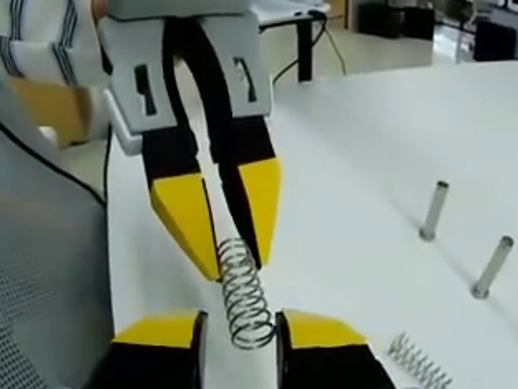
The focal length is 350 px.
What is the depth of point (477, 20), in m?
3.483
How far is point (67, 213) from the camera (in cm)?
30.4
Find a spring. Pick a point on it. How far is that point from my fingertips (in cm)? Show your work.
Where the fingertips would meet: at (244, 319), depth: about 12.5 cm
Spring: at (248, 290), depth: about 13.2 cm
Ahead = object depth - fingertip depth = 13.2 - 12.5 = 0.7 cm
Right of the fingertips: about 0.2 cm
Down from the fingertips: about -1.0 cm
Distance = sqrt(ahead^2 + right^2 + down^2) = sqrt(0.7^2 + 0.2^2 + (-1.0)^2) = 1.2 cm
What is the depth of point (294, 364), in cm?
7.4
